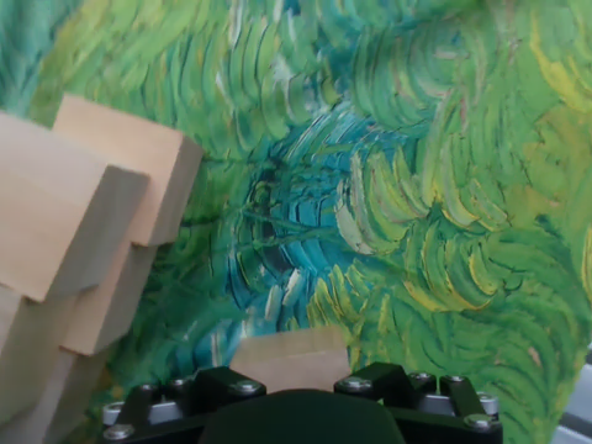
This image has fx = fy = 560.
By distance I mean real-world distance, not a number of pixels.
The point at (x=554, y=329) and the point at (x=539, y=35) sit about 17.3 centimeters from each other.
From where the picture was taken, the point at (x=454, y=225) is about 32.5 centimeters away.
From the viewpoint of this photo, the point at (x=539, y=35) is 32.5 centimeters away.
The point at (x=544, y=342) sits 32.5 centimeters from the camera.
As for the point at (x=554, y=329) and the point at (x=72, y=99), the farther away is the point at (x=554, y=329).
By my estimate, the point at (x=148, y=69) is 32.7 centimeters from the camera.
